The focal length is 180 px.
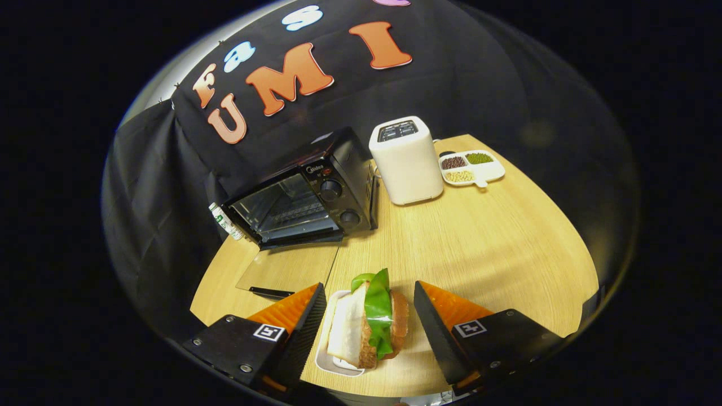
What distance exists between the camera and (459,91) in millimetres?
475

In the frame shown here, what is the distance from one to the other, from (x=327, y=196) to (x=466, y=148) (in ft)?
1.577

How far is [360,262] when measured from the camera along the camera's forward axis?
32.0cm

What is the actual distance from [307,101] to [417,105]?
1.371 ft

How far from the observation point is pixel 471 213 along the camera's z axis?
0.998 ft

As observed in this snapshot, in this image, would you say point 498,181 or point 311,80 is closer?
point 498,181

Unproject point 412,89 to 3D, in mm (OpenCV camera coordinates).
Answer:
(162, -492, 509)

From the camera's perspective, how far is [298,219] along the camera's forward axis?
17.38 inches

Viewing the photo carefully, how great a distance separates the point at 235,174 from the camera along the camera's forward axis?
0.842m

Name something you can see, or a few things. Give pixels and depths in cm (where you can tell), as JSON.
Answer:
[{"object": "wooden table", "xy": [485, 248], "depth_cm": 24.1}, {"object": "sandwich", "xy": [369, 321]}, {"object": "white slot toaster", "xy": [406, 160], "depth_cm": 31.1}, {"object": "small white tray", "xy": [330, 361]}, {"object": "white divided dish", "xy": [472, 168], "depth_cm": 37.2}, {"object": "black toaster oven", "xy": [316, 194], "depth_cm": 28.9}]

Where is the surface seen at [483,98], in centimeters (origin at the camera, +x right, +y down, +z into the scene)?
(44.8, -49.2, 47.1)

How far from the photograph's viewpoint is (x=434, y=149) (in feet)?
1.014

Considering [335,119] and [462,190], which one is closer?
[462,190]

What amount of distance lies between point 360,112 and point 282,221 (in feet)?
1.684

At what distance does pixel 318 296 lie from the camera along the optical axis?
12.0cm

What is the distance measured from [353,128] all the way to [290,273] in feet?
1.985

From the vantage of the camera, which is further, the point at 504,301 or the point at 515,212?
the point at 515,212

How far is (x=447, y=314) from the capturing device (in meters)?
0.085
